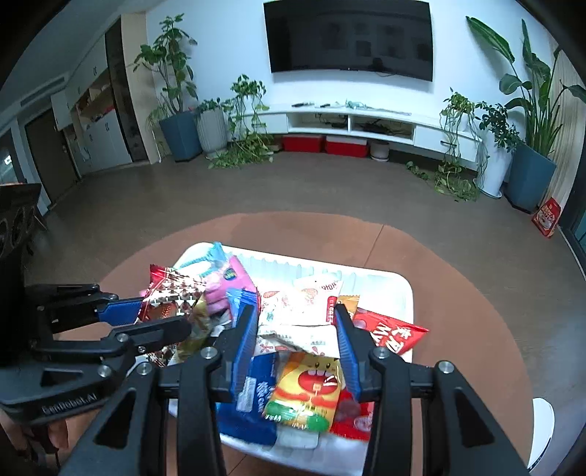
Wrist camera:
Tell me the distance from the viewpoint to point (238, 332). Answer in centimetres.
9.2 centimetres
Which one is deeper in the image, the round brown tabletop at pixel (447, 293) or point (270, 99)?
point (270, 99)
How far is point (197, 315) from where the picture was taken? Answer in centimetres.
16.1 centimetres
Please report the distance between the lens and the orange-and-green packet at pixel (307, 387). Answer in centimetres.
12.2 centimetres
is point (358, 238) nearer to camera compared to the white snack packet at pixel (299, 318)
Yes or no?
no
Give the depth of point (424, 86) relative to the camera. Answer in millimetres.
1116 millimetres
